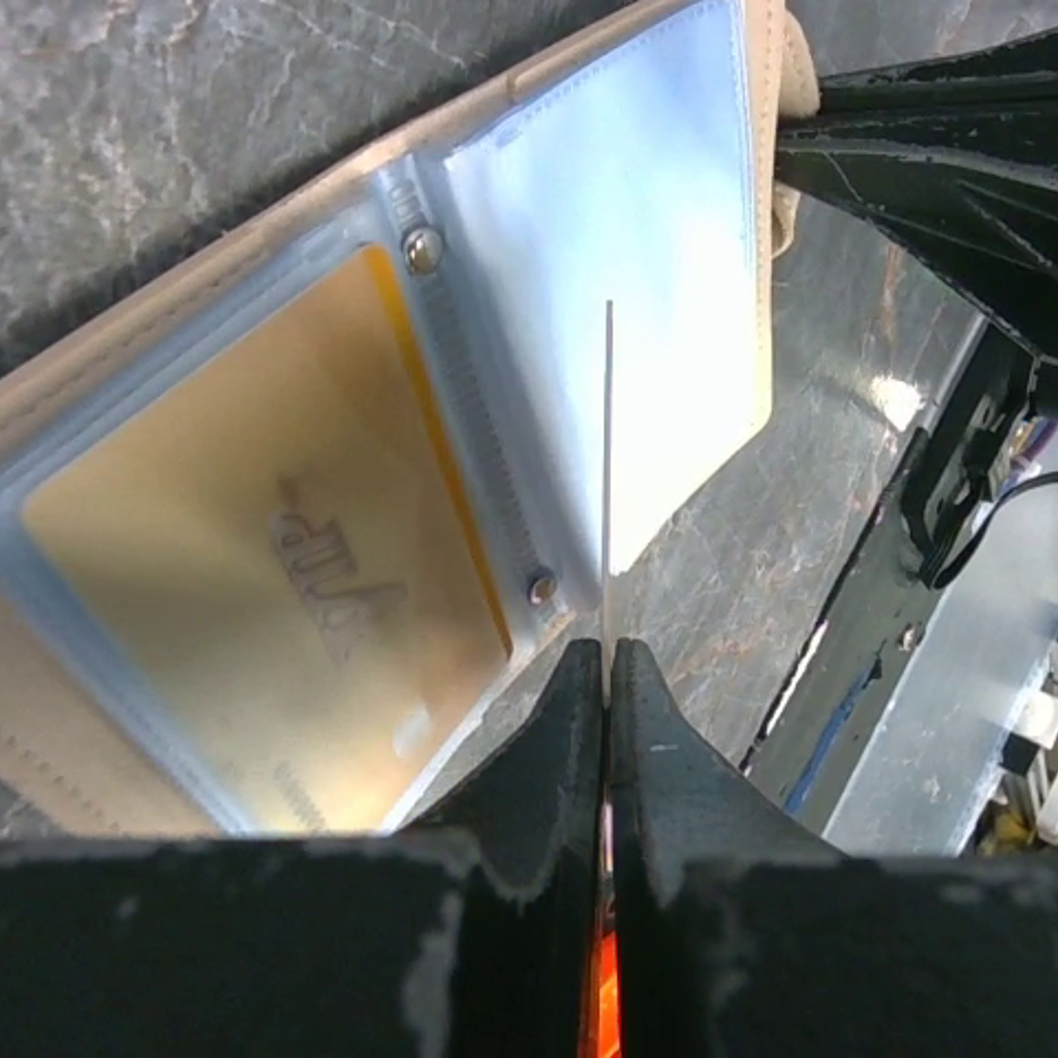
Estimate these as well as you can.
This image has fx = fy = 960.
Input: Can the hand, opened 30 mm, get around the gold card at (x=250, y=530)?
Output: No
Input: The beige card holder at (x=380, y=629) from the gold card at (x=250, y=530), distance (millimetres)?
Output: ~32 mm
